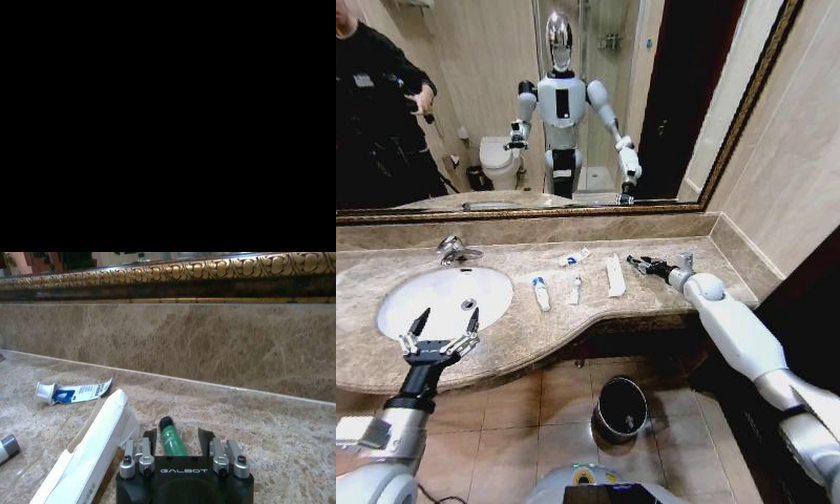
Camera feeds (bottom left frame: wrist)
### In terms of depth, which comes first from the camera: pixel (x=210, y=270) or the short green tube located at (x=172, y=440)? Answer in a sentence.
The nearer one is the short green tube located at (x=172, y=440).

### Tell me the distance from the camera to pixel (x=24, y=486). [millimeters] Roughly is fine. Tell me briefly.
Looks like 221 mm.

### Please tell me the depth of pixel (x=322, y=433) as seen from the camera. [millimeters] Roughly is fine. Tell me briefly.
Somewhere near 245 mm.

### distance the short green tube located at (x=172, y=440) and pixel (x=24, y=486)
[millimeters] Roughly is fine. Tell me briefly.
Looks like 196 mm.

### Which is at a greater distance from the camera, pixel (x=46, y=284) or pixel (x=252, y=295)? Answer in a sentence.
Pixel (x=46, y=284) is farther.

